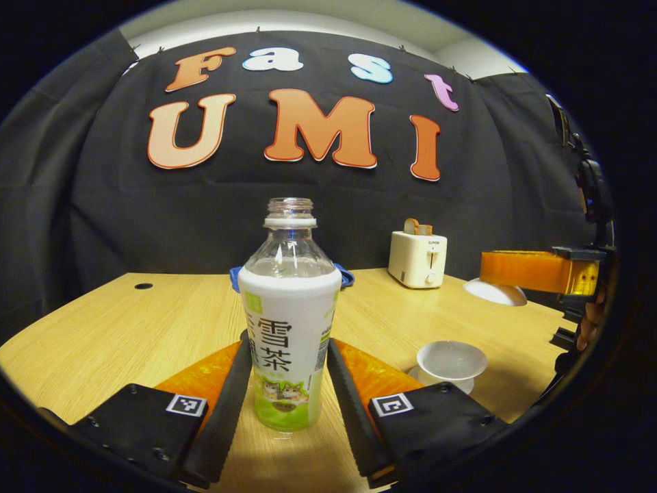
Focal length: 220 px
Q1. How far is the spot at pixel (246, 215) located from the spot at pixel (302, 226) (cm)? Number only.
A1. 49.8

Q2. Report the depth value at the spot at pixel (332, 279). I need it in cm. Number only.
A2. 10.4

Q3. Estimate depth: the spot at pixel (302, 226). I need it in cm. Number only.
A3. 10.7

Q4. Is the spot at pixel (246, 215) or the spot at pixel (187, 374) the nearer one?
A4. spot at pixel (187, 374)

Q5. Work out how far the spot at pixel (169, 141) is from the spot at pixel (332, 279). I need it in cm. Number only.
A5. 66.9

